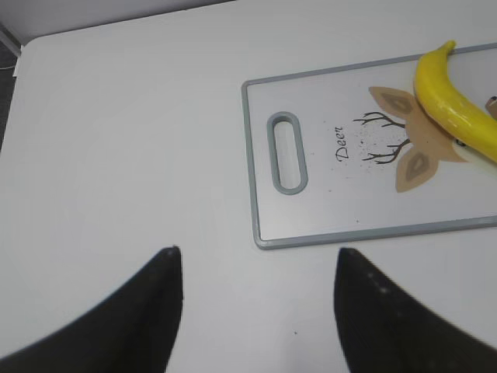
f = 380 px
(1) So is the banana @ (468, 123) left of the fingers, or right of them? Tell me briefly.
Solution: Pretty sure it's right.
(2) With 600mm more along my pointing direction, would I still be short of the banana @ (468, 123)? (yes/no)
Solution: no
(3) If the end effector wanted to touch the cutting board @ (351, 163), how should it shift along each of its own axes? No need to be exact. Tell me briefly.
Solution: It's 111mm to the right, 68mm down and 313mm forward.
